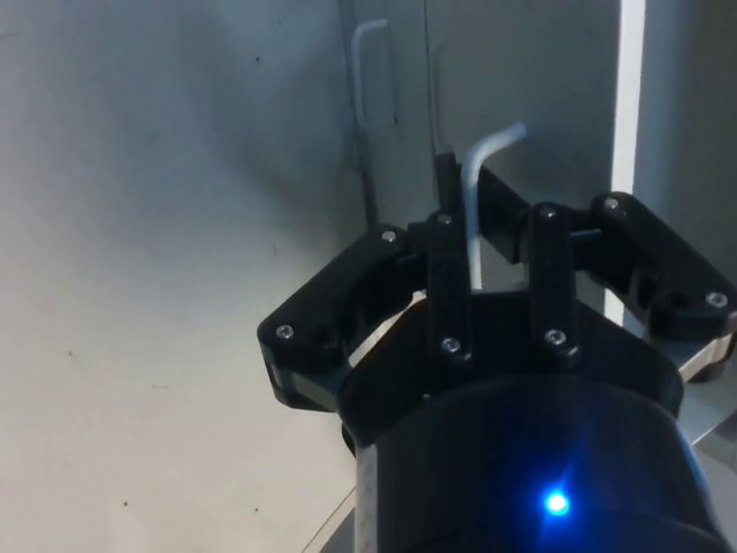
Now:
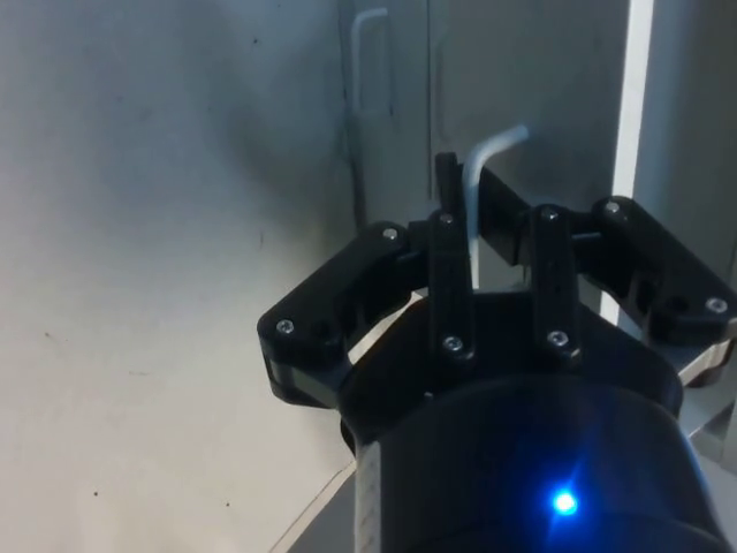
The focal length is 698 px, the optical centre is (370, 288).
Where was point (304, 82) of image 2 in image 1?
[309, 95]
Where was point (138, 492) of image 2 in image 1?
[164, 501]
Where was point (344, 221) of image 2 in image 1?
[356, 230]
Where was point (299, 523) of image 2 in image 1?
[326, 527]
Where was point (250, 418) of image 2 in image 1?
[271, 426]
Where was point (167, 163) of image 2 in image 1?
[176, 182]
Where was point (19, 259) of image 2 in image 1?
[36, 282]
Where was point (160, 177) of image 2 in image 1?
[170, 197]
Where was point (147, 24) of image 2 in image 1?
[150, 49]
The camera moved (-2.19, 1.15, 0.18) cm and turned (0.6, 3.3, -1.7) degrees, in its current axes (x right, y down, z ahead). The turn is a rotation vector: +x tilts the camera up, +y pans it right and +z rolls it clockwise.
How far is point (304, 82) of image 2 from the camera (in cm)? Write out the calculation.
Match in image 1: (309, 95)
Lens distortion: small
Corrected for the turn = (309, 95) rotated by (-0.6, -3.3, 1.7) degrees = (274, 99)
Disparity in x = 274 - 304 = -30 px
Pixels from centre = 274 - 370 = -96 px
Depth = (focal length * move right - pixels from centre * move ahead) / disparity = (698 * (-2.19) - (-96) * 0.18) / (-30) = (-1528.62 - (-17.28)) / (-30) = -1511.34 / (-30) = 50.4 cm
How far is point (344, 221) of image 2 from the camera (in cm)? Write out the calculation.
Match in image 1: (356, 230)
Lens distortion: small
Corrected for the turn = (356, 230) rotated by (-0.6, -3.3, 1.7) degrees = (317, 236)
Disparity in x = 317 - 344 = -27 px
Pixels from centre = 317 - 370 = -53 px
Depth = (focal length * move right - pixels from centre * move ahead) / disparity = (698 * (-2.19) - (-53) * 0.18) / (-27) = (-1528.62 - (-9.54)) / (-27) = -1519.08 / (-27) = 56.3 cm
